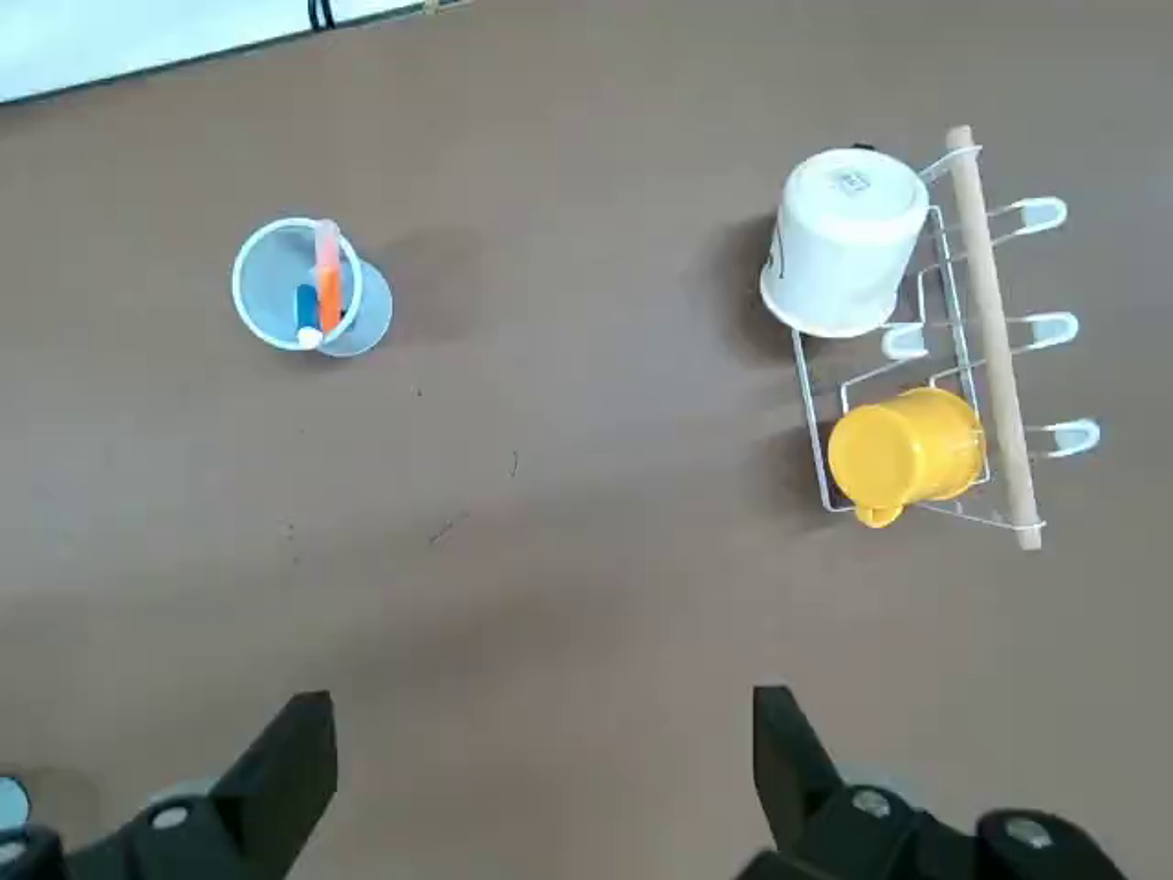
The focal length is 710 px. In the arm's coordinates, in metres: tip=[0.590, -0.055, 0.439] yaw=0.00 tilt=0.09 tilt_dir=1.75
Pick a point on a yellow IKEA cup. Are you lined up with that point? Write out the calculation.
Yellow IKEA cup: at (902, 450)
Where the gripper would land: (588, 493)
Gap right in the picture ≈ 0.192 m
Gap up in the picture ≈ 0.041 m
Picture right, in the arm's axes = (cos(yaw), sin(yaw)) = (cos(0.00), sin(0.00)) = (1.000, 0.000)
Picture up, in the arm's axes = (-sin(yaw), cos(yaw)) = (0.000, 1.000)
Move = gap right × picture right + gap up × picture up = 0.192 × (1.000, 0.000) + 0.041 × (0.000, 1.000) = (0.192, 0.041) m
Target = tip + move = (0.590, -0.055) + (0.192, 0.041) = (0.782, -0.014) m
Length of the move = √(0.192² + 0.041²) = 0.196 m
Lined up (within 0.02 m)? 0.196 ≥ 0.02, so no
